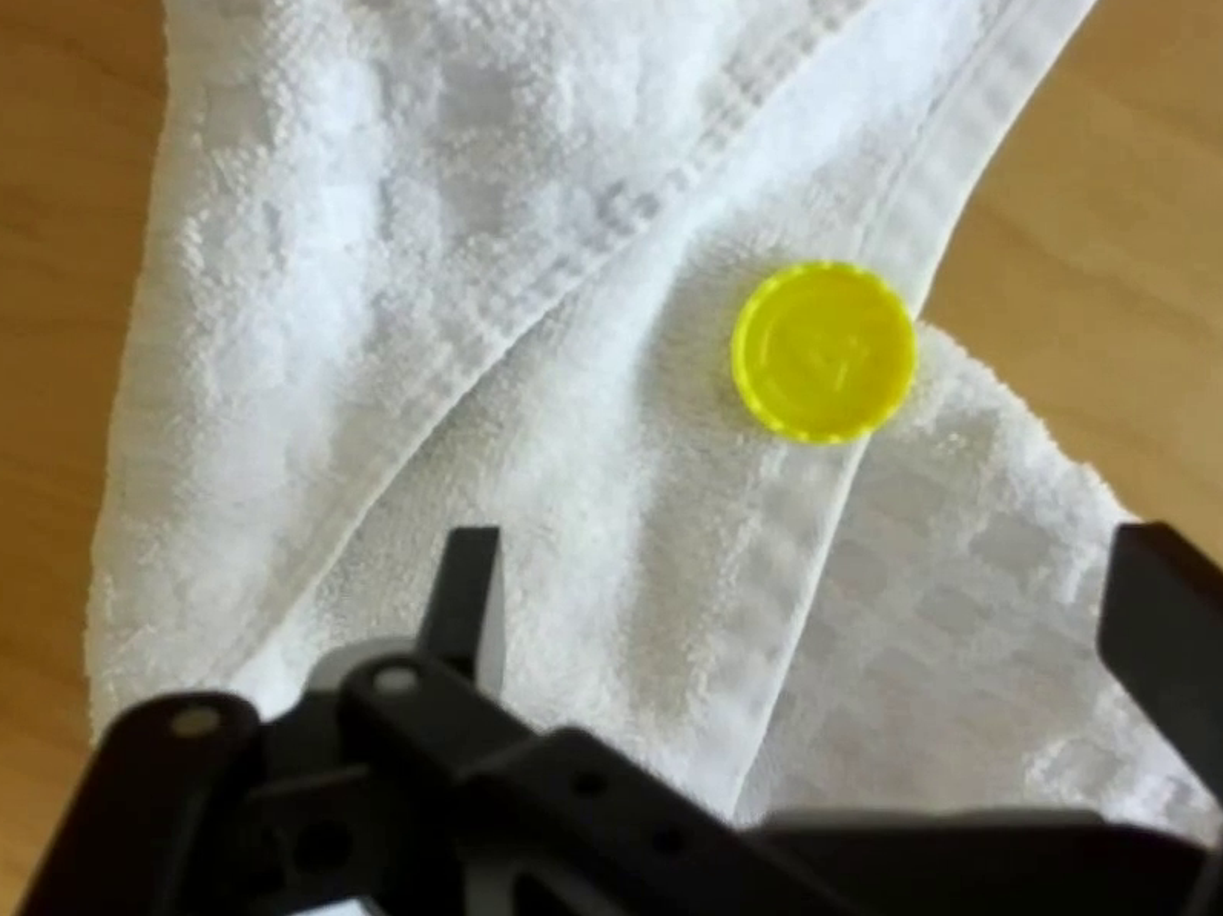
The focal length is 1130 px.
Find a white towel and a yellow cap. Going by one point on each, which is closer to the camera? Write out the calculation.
White towel: pixel (568, 91), depth ≈ 15.7 cm
Yellow cap: pixel (820, 347), depth ≈ 18.9 cm
Comparison: 15.7 < 18.9
Answer: white towel
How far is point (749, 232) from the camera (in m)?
0.192
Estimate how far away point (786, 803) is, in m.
0.213
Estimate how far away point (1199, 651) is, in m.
0.136
